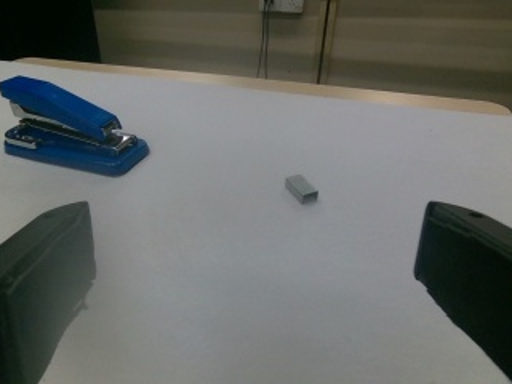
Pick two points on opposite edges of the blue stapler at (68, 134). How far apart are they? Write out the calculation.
True size ≈ 5.7 cm
Edge pixels: (62, 164), (78, 97)
Size in the image = √((78 - 62)² + (164 - 97)²) = 69 px
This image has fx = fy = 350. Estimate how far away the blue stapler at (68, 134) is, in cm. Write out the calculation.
Depth = focal length × true size / size in the image = 350 × 5.7 / 69 = 28.9 cm
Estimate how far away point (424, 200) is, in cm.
23.7
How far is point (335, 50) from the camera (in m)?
1.39
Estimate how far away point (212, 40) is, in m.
1.50
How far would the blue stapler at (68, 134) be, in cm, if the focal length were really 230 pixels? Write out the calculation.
Depth = focal length × true size / size in the image = 230 × 5.7 / 69 = 19.0 cm
